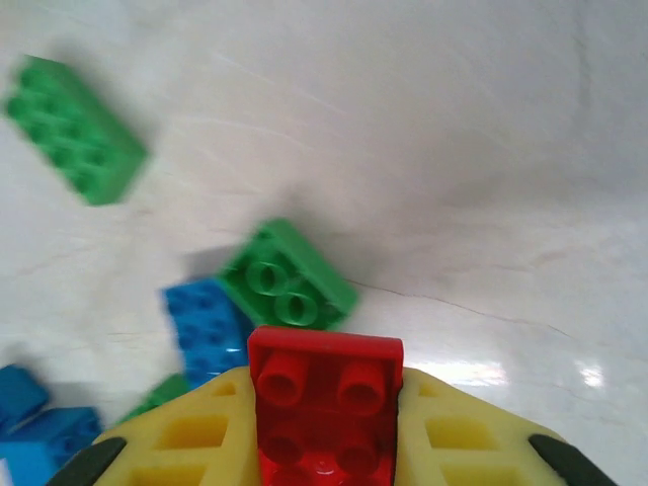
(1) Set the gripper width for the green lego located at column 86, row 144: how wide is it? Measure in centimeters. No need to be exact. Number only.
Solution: 3
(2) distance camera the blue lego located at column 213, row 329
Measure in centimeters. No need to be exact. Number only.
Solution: 17
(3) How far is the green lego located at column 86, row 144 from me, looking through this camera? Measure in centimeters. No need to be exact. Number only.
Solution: 17
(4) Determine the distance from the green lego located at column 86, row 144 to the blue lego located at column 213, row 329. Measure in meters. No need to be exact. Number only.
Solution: 0.10
